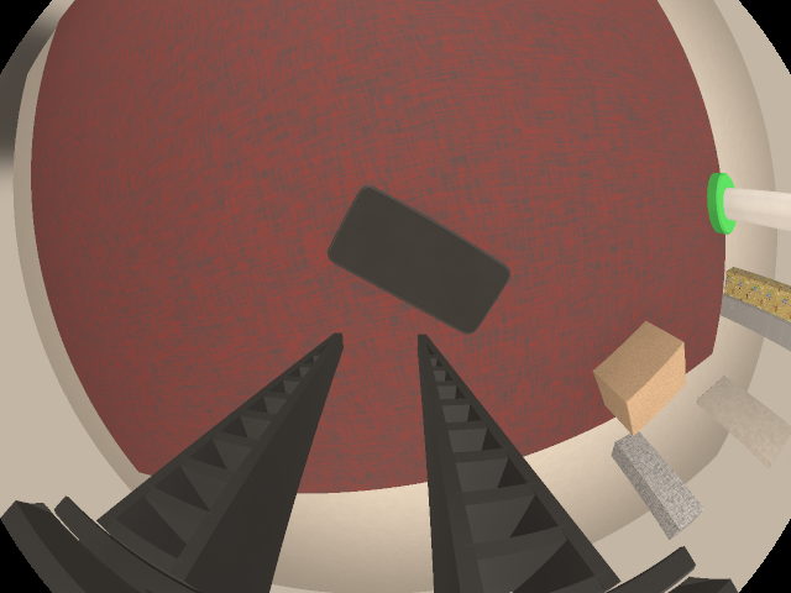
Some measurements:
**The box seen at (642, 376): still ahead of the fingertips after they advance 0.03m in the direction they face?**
Yep

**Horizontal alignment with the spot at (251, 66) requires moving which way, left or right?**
Left, judging by the image.

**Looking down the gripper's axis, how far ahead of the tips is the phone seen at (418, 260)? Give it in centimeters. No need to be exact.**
Around 10cm to go.

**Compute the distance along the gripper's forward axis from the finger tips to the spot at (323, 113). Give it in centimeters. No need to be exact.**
Around 11cm to go.

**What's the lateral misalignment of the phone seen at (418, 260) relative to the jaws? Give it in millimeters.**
It's 23mm right.

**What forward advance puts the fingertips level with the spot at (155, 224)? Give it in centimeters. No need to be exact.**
It's 11cm.

